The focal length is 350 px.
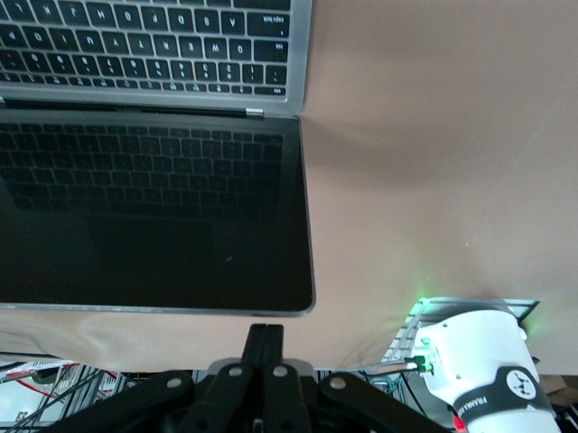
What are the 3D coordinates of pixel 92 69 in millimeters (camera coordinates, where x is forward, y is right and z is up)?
(277, -159, 119)

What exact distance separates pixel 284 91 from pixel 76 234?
19.3 centimetres

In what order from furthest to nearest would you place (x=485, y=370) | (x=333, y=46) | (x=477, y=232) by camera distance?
1. (x=485, y=370)
2. (x=477, y=232)
3. (x=333, y=46)

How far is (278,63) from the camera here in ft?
0.92

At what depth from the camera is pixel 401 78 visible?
0.970 ft

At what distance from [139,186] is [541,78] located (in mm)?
337

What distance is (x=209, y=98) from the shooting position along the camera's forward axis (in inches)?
11.70

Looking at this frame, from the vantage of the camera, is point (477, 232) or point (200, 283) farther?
point (477, 232)

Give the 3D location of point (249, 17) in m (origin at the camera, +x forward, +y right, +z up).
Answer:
(0.255, -0.030, 0.147)

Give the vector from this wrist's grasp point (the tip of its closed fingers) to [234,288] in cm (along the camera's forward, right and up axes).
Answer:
(0.6, -1.7, 2.6)

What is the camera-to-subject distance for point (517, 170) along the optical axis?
366 millimetres

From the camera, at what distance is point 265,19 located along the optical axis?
10.08 inches

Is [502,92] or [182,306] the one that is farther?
[502,92]

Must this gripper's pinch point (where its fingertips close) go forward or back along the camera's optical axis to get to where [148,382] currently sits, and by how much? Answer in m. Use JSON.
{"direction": "back", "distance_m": 0.054}

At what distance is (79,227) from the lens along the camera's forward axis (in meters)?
0.19

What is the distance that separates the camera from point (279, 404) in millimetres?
93

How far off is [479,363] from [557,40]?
1.385 ft

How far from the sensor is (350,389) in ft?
0.34

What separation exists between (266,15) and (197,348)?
0.55 m

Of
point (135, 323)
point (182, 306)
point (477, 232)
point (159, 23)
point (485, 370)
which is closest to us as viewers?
point (182, 306)

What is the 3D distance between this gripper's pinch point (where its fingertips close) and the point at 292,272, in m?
0.04

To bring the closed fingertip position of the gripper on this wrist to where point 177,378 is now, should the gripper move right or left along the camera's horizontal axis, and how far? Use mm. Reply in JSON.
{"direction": "left", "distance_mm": 25}

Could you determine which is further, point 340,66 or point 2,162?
point 340,66

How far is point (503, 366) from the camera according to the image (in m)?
0.48

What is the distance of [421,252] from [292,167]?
274 mm

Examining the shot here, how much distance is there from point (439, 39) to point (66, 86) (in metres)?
0.30

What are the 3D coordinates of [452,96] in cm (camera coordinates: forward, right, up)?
(30.8, 14.3, 10.8)
